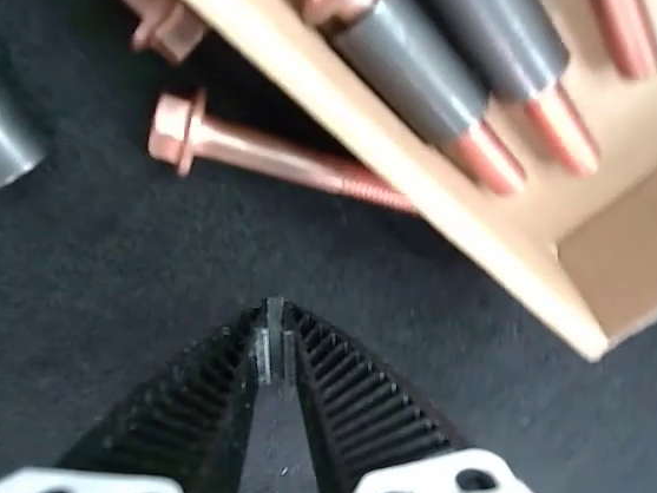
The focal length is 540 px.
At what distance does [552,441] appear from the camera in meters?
0.17

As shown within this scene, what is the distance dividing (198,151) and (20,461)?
13.2cm

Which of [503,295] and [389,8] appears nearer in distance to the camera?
[389,8]

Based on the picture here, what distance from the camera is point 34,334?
160 mm

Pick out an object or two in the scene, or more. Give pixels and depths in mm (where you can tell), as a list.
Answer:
- loose bolt [270,156]: 131 mm
- cardboard box [466,231]
- black cloth [99,275]: 151 mm

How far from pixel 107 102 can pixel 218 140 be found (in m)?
0.03

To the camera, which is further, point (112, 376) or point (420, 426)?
point (112, 376)

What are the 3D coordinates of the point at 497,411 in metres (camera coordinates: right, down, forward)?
(0.053, 0.051, 0.169)

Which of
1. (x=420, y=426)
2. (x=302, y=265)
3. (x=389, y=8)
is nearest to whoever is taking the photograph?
(x=420, y=426)

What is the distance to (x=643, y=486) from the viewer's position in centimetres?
18.5

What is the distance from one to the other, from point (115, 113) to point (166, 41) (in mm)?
27

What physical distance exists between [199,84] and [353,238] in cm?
5.5

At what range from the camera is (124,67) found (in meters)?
0.13

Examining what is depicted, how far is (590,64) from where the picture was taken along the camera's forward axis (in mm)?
134

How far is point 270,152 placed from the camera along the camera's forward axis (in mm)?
130

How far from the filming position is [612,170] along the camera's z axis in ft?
0.48

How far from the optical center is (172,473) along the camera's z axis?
79 millimetres

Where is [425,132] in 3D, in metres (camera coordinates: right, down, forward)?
(0.024, -0.028, 0.132)
